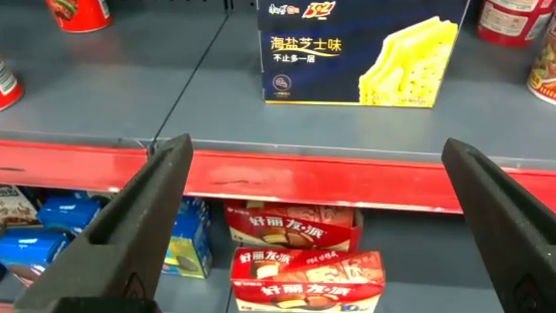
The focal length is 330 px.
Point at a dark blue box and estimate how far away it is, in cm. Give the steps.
Location: (363, 41)
Opposite edges: (260, 37), (454, 43)
Size in the image = √((454 − 260)² + (43 − 37)²) = 194 px
True size ≈ 16.8 cm
Distance = focal length × true size ÷ size in the image = 330 × 16.8 ÷ 194 = 28.6 cm
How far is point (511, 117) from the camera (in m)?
0.31
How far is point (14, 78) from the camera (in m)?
0.32
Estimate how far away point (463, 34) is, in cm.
44.9
